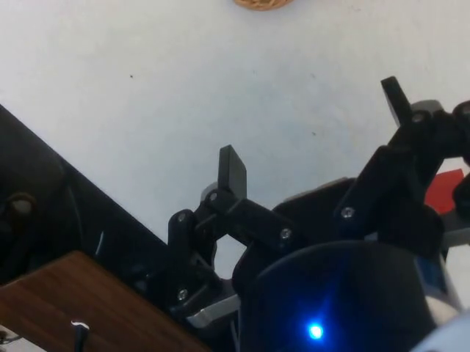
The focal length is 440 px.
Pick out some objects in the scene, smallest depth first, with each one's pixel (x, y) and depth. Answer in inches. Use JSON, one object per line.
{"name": "red object", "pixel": [438, 196], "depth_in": 18.9}
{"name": "brown wooden board", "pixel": [40, 306], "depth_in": 36.2}

